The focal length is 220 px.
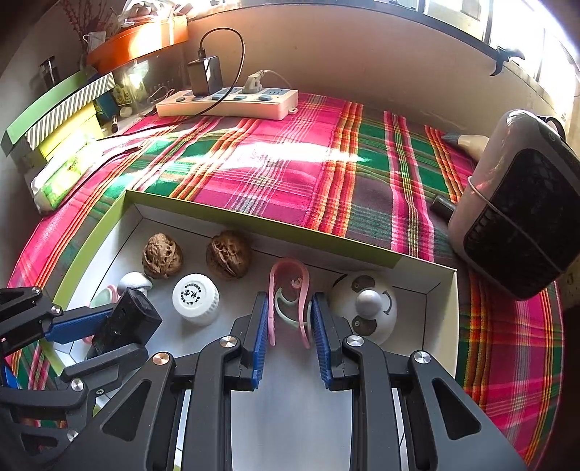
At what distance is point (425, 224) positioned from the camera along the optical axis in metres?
0.16

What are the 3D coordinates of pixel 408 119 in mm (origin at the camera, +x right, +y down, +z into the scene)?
(207, -213, 301)

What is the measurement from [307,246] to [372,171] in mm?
132

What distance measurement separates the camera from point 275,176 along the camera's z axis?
0.643 feet

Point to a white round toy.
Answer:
(366, 308)

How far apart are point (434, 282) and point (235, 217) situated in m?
0.13

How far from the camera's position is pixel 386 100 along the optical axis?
0.34 metres

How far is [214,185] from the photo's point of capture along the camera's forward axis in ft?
0.62

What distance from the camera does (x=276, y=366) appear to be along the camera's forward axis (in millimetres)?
108

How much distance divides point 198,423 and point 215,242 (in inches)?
3.86

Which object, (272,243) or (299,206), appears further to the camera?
(299,206)

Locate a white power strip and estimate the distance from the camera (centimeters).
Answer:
(228,103), 26.7 centimeters

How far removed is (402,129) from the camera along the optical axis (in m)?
0.27

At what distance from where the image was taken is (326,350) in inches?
2.91

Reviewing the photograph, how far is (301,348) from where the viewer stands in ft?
0.37

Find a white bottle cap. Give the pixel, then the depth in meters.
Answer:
[196,299], 0.110 meters

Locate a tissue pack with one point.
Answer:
(62, 174)

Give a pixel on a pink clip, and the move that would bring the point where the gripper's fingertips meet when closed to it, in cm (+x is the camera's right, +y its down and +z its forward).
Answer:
(289, 282), offset (-0.1, -1.5, -0.8)

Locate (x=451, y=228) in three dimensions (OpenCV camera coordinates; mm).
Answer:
(128, -11, 141)

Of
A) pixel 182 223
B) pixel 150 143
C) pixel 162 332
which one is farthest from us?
pixel 150 143

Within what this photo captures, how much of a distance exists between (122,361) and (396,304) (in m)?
0.15

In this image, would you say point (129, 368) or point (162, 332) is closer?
point (129, 368)
